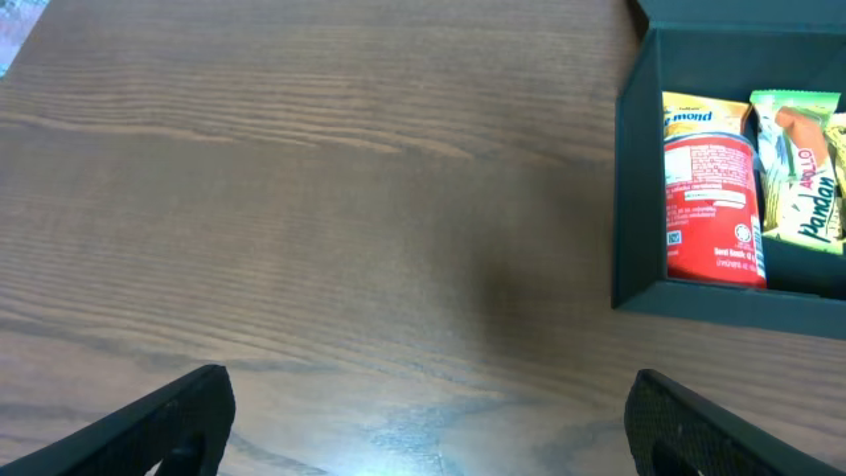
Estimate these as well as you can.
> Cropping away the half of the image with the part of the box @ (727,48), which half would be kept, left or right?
left
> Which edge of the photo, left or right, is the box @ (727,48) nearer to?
right
